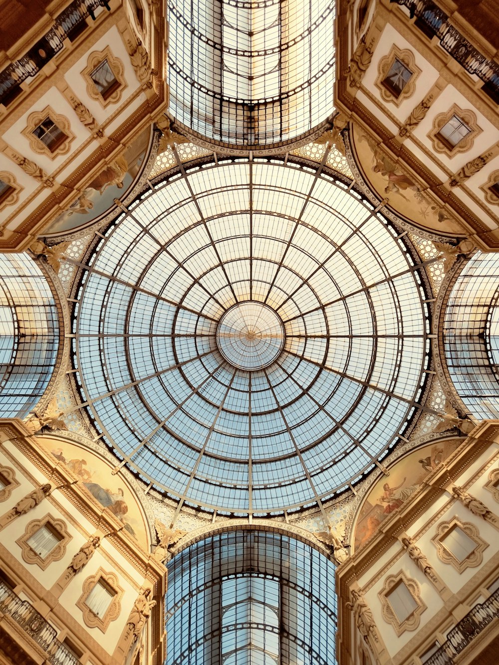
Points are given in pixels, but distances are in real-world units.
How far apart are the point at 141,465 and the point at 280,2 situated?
26.1 m

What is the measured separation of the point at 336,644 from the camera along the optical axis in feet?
77.0

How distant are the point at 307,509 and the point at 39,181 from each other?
21146 millimetres

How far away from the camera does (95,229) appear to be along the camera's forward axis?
70.7ft

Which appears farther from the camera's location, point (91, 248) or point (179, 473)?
point (179, 473)

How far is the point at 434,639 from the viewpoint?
15.6 meters

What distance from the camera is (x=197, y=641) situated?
28.7 m

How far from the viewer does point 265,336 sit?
29.0 metres

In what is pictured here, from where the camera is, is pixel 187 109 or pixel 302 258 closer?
pixel 187 109

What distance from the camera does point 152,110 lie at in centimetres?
1719

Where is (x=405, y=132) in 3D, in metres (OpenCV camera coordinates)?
(5.48, -7.00, 16.19)

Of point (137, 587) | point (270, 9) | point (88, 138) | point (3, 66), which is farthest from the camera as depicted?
point (270, 9)

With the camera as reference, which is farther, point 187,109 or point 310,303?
point 310,303

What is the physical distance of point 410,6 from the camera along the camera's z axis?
43.8ft

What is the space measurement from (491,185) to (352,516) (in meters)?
17.4

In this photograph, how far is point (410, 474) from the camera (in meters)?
23.2

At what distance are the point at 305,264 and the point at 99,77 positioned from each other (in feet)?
50.7

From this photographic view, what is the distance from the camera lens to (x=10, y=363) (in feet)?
76.9

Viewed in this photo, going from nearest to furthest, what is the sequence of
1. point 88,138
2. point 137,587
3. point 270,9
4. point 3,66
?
1. point 3,66
2. point 88,138
3. point 137,587
4. point 270,9

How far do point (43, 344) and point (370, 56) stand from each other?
1930 cm

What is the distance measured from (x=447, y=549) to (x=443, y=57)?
672 inches

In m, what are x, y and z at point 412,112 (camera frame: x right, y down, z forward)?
(5.49, -7.38, 15.51)

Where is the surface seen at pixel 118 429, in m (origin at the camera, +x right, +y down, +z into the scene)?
(-7.41, 5.52, 26.14)
